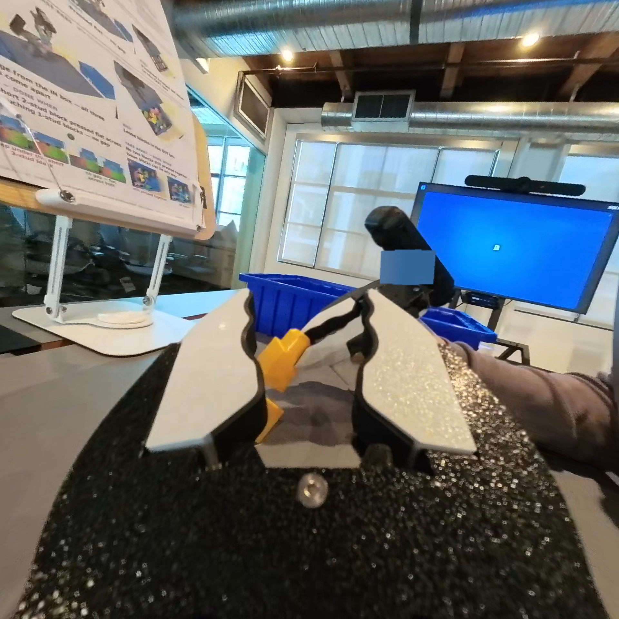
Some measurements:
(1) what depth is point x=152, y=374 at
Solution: Approximately 7.8 centimetres
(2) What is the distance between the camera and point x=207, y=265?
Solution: Approximately 407.1 centimetres
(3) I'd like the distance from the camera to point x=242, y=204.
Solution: Approximately 431.9 centimetres
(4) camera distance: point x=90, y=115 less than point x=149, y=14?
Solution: Yep
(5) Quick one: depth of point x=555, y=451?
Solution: Approximately 28.6 centimetres
